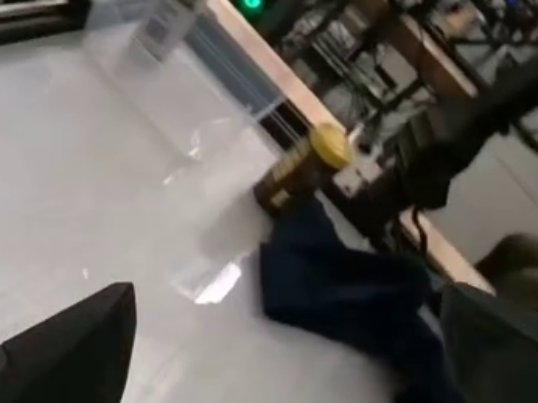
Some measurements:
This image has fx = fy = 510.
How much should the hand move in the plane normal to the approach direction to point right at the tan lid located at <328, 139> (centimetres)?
The gripper should go 6.5 cm to the right and 3.5 cm down.
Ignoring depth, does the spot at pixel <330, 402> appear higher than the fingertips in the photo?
No.
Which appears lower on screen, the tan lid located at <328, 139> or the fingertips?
In the picture, the fingertips appear lower than the tan lid located at <328, 139>.
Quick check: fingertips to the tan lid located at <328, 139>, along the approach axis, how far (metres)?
Roughly 0.378 m.
